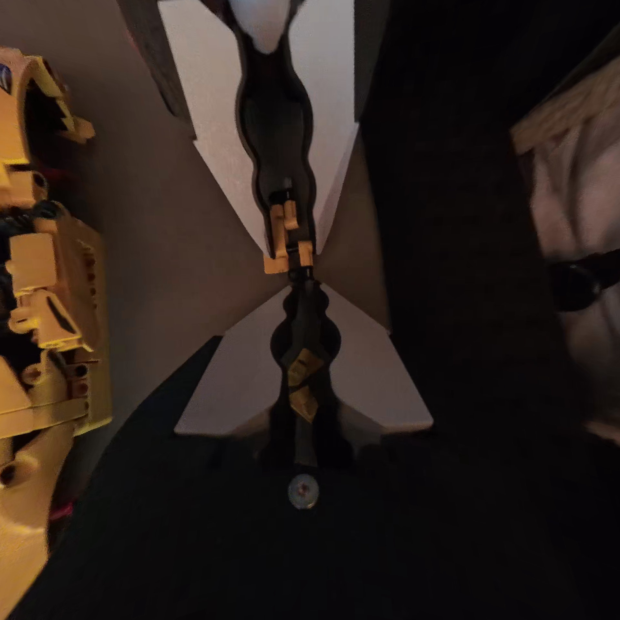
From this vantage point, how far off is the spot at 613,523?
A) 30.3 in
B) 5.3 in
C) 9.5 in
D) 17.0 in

B) 5.3 in

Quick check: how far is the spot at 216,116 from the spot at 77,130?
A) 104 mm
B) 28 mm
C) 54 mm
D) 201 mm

A) 104 mm

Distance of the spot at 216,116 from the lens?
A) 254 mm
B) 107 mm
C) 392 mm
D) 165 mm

B) 107 mm

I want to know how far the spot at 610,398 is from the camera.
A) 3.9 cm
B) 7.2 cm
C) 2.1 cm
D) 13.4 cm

D) 13.4 cm

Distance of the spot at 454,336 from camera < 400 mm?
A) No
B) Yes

B) Yes

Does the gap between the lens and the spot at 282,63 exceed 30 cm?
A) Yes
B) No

B) No

